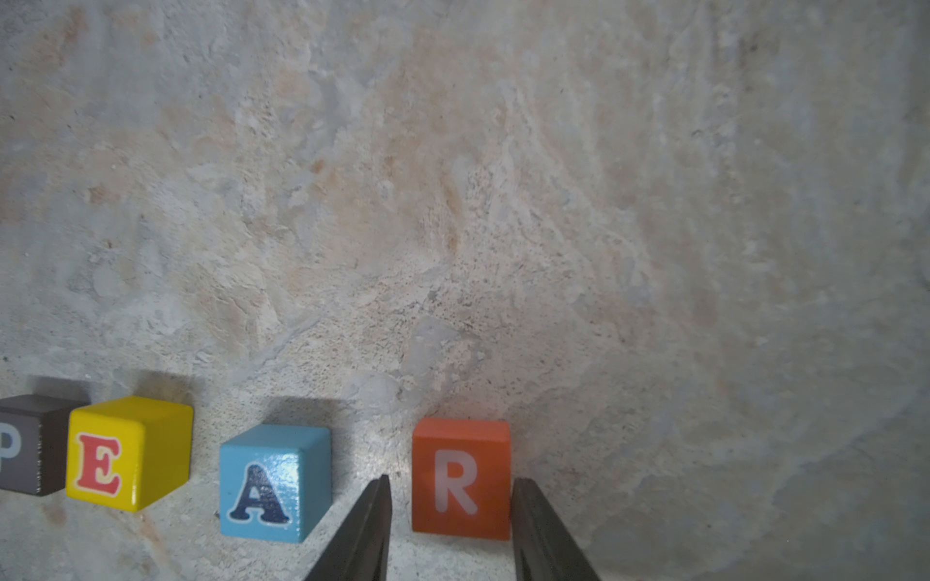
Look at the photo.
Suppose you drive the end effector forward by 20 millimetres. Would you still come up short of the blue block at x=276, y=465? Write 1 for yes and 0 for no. 0
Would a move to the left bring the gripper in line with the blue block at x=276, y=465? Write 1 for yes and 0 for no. 1
